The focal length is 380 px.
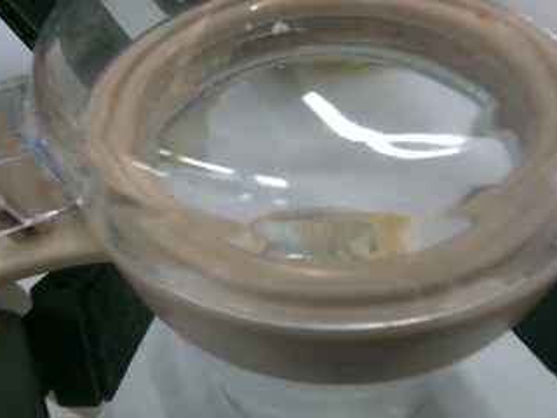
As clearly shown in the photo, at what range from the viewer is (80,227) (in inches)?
2.86

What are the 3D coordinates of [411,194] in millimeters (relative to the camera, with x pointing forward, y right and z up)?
(164, 59, 7)

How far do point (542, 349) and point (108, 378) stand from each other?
0.09m

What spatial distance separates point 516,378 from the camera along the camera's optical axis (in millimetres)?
111

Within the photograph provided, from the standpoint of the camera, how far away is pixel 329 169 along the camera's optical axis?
18.0 cm

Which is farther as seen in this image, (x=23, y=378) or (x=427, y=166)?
(x=427, y=166)

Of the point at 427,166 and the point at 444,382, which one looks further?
the point at 427,166

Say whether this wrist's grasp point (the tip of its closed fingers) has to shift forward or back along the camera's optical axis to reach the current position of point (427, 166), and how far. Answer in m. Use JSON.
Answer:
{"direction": "forward", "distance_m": 0.062}

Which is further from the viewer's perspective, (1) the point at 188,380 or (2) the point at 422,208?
(2) the point at 422,208

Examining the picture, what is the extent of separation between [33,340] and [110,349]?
12 mm

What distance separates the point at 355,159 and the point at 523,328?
113 millimetres

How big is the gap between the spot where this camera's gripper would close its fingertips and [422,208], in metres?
0.07

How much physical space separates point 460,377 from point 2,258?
12.2cm

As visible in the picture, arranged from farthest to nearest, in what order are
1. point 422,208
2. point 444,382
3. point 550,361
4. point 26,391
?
point 422,208 > point 444,382 > point 550,361 > point 26,391

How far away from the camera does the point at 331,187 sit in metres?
0.17

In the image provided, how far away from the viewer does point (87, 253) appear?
0.229 feet

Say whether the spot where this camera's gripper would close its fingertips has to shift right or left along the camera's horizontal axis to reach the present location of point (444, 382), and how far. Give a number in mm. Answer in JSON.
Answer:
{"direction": "right", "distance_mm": 35}

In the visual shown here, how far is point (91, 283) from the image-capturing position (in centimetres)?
6.7

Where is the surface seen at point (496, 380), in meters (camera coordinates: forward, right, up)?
(0.112, 0.066, -0.052)

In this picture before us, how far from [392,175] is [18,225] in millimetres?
145

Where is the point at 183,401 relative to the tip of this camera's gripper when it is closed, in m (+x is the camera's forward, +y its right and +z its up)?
(0.006, -0.042, -0.053)

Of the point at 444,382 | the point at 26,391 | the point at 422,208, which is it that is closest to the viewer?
the point at 26,391

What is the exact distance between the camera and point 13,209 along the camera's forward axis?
70 mm

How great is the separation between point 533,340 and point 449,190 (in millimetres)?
95

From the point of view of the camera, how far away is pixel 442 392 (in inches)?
4.10

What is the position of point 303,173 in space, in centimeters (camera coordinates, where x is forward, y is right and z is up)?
(18.0, 1.2, 1.7)

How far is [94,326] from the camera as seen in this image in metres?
0.07
